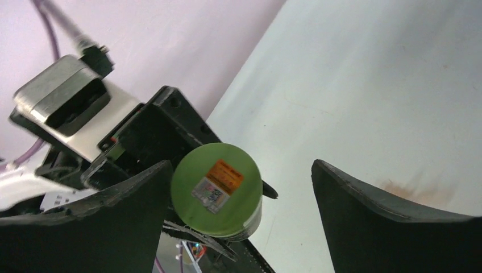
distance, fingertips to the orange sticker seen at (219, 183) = 26 millimeters
